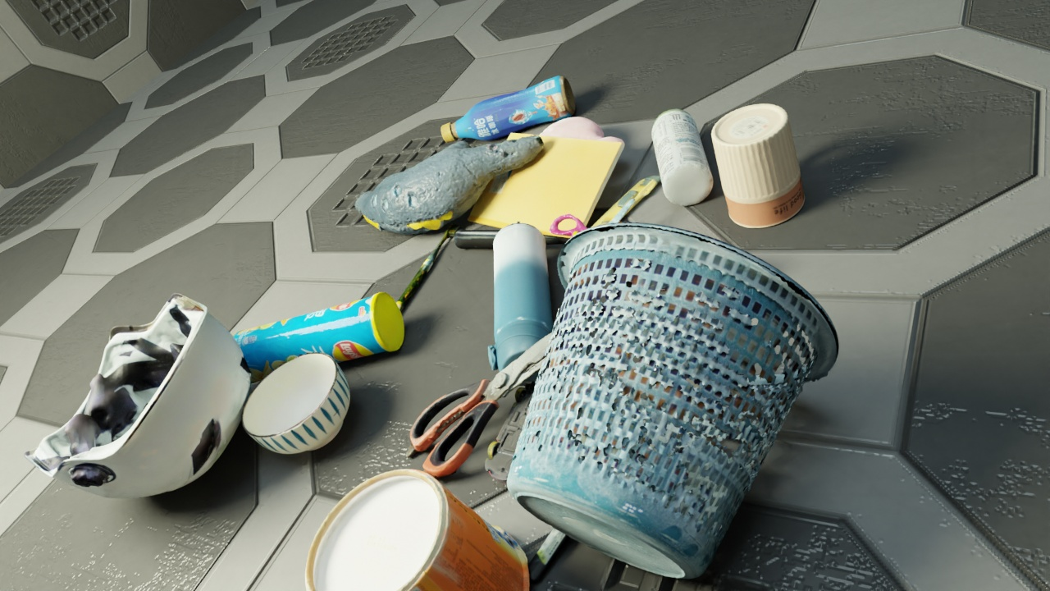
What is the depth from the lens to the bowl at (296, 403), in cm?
82.2
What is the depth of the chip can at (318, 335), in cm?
91.5
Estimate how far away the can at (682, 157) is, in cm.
92.6
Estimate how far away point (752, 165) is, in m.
0.775
